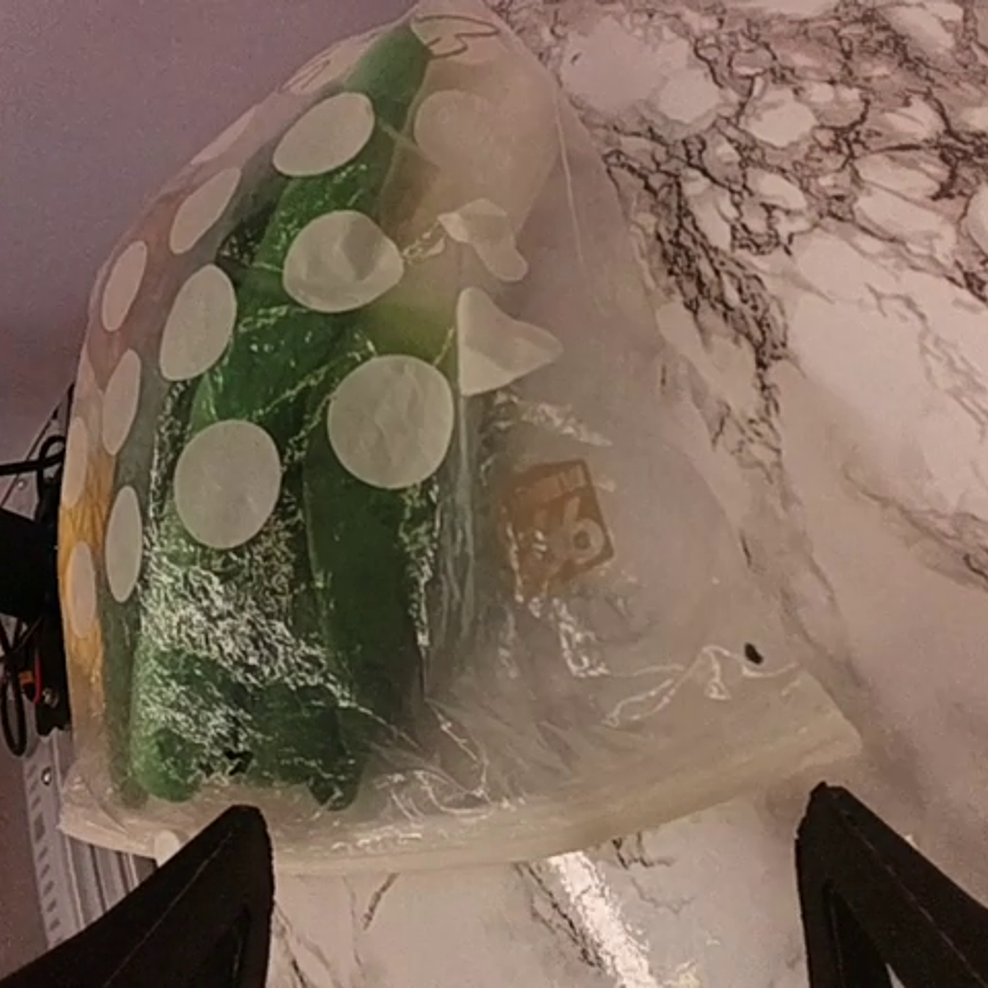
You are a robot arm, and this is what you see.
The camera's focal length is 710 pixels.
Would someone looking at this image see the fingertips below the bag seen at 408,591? yes
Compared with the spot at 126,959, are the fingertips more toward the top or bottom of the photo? top
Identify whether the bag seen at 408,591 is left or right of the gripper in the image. left
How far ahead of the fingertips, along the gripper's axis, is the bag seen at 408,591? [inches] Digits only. 2.6
